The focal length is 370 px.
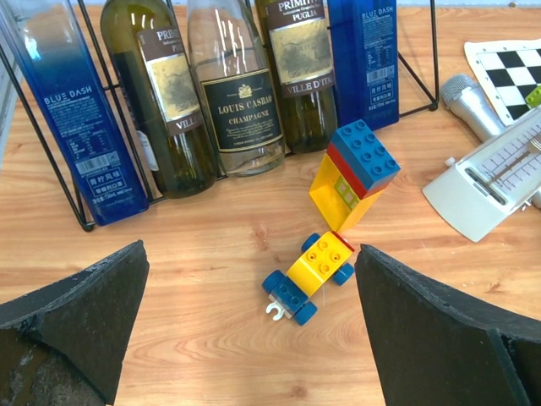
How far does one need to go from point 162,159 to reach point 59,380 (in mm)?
327

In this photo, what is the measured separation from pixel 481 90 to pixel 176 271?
0.48 m

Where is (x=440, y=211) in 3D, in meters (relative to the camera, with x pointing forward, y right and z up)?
(0.473, 0.216, -0.011)

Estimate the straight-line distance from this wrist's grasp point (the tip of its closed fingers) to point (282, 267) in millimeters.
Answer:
283

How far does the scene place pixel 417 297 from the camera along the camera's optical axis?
96mm

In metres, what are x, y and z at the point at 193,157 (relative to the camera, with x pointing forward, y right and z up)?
(0.397, -0.085, 0.049)

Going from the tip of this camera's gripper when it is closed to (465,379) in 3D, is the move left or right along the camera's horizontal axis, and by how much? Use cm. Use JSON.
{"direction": "right", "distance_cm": 4.8}

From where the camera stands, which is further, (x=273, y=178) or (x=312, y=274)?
(x=273, y=178)

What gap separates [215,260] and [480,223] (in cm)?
31.6

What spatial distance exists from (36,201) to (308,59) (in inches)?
14.30

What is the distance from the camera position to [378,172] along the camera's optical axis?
0.33m

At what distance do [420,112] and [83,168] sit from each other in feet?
1.52

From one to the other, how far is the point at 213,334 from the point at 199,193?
0.511 ft

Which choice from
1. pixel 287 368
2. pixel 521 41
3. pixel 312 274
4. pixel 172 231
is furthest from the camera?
pixel 521 41

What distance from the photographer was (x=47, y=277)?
0.39 meters

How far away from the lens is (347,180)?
37.1cm

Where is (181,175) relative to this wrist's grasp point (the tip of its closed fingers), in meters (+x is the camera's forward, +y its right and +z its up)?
(0.249, -0.090, 0.049)

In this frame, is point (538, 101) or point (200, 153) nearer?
point (200, 153)

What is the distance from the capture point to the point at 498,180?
40.8cm

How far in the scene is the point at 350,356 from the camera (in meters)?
0.39

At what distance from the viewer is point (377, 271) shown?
12.6 cm

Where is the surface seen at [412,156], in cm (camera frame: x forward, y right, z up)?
(51.4, 19.6, 6.5)

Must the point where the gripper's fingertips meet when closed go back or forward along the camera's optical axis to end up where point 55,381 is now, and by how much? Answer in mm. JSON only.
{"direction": "back", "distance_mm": 73}

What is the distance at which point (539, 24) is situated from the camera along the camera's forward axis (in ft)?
2.20

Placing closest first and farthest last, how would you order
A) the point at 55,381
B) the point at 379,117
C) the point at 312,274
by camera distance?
1. the point at 55,381
2. the point at 312,274
3. the point at 379,117

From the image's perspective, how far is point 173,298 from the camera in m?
0.40

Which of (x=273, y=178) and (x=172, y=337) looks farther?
(x=273, y=178)
